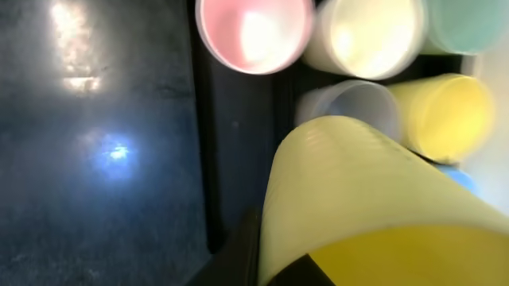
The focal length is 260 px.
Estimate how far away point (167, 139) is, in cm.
25.2
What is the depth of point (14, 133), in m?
0.226
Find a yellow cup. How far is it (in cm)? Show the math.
Pixel: (446, 106)
Edge pixels: (437, 77), (453, 161)
Apparent span = √((453 − 437)² + (161 − 77)²) = 86 px
Physical span ≈ 7.6 cm
Depth = focal length × physical span ÷ apparent span = 260 × 7.6 ÷ 86 = 23.0 cm
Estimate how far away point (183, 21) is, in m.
0.232
